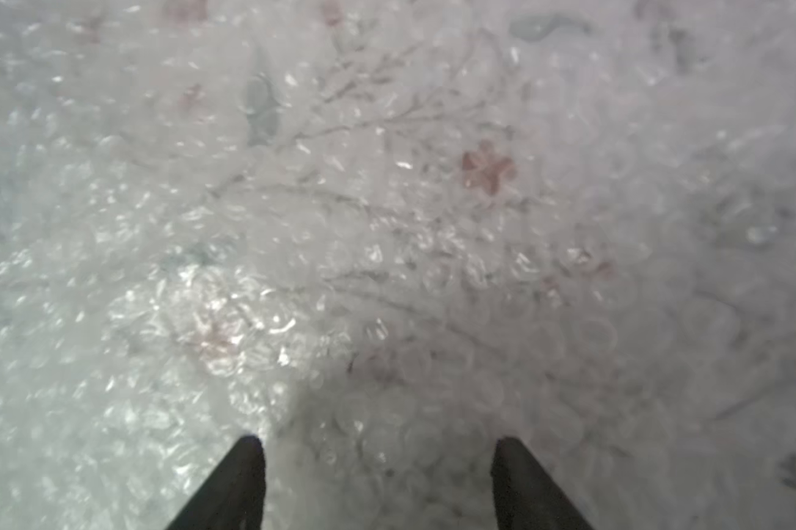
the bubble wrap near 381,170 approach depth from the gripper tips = 2in
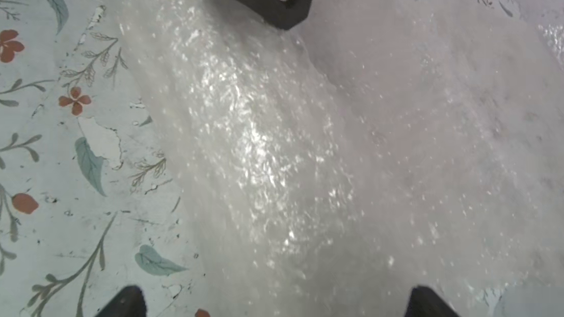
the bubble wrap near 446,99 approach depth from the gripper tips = 10in
